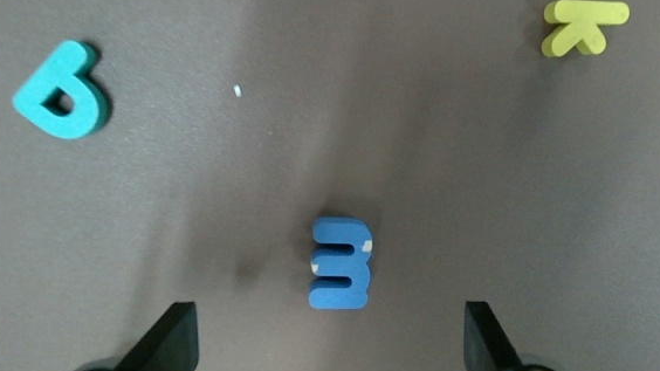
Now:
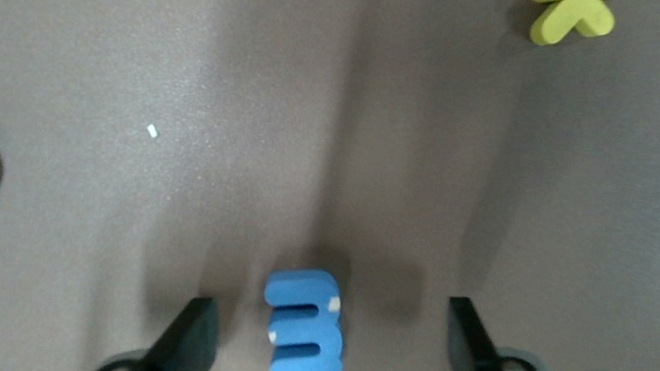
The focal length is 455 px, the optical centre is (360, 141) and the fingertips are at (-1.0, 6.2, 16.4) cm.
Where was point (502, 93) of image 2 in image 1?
[515, 91]
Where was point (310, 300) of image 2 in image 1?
[348, 241]
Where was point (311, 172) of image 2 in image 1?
[360, 140]
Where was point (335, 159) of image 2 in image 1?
[379, 130]
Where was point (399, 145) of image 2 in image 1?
[431, 124]
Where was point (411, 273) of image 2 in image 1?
[430, 228]
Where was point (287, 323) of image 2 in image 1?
[327, 258]
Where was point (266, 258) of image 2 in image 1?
[314, 204]
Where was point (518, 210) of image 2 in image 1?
[518, 186]
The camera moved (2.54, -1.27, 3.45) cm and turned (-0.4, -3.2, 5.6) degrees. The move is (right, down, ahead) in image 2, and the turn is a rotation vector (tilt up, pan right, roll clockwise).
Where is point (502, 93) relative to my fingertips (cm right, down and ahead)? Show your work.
Same point in image 1: (515, 91)
Lens distortion: small
With the camera's turn undone = (515, 91) rotated by (0.4, 3.2, -5.6) degrees = (538, 70)
Disparity in x = 538 − 502 = 36 px
Pixels from centre = 538 − 360 = 178 px
Depth = (focal length × move right − pixels from centre × move ahead) / disparity = (455 × 2.54 − 178 × 3.45) / 36 = (1155.7 − 614.1) / 36 = 541.6 / 36 = 15.0 cm
Right of the camera = (x − centre x) × depth / focal length = (502 − 360) × 15.0 / 455 = 4.7 cm
Down from the camera = (y − centre y) × depth / focal length = (93 − 141) × 15.0 / 455 = -1.6 cm
From the fingertips = (right, down, depth) − fingertips = (4.7, -1.6, 15.0) − (-1.0, 6.2, 16.4) = (5.7, -7.8, -1.4) cm
Between the fingers? no
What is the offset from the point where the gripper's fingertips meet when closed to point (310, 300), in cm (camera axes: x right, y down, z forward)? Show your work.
Same point in image 1: (348, 241)
Lens distortion: small
With the camera's turn undone = (348, 241) rotated by (0.4, 3.2, -5.6) degrees = (383, 237)
Disparity in x = 383 − 310 = 73 px
Pixels from centre = 383 − 360 = 23 px
Depth = (focal length × move right − pixels from centre × move ahead) / disparity = (455 × 2.54 − 23 × 3.45) / 73 = (1155.7 − 79.35) / 73 = 1076.35 / 73 = 14.7 cm
Right of the camera = (x − centre x) × depth / focal length = (310 − 360) × 14.7 / 455 = -1.6 cm
Down from the camera = (y − centre y) × depth / focal length = (300 − 141) × 14.7 / 455 = 5.1 cm
From the fingertips = (right, down, depth) − fingertips = (-1.6, 5.1, 14.7) − (-1.0, 6.2, 16.4) = (-0.6, -1.1, -1.7) cm
Between the fingers? maybe
